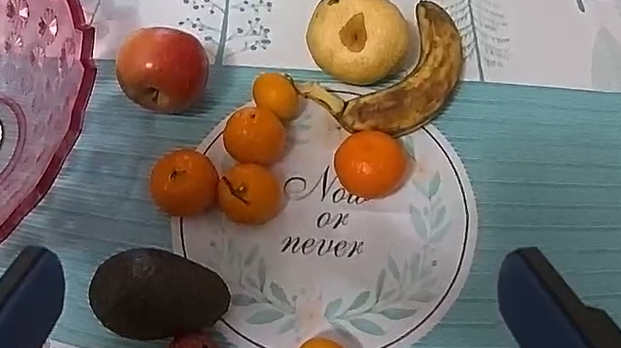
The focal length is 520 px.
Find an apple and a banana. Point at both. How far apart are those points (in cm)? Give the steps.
Apple: pixel (160, 62), depth ~ 34.3 cm
Banana: pixel (418, 95), depth ~ 34.8 cm
Gap across the image ~ 17.8 cm
Depth gap = 34.8 - 34.3 = 0.5 cm
Straight-line distance = sqrt(gap across the image**2 + depth gap**2) = sqrt(17.8**2 + 0.5**2) = 17.8 cm
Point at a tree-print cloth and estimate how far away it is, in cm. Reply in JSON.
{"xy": [620, 126], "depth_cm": 35.3}
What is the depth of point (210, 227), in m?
0.338
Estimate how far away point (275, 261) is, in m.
0.324
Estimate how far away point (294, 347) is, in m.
0.293
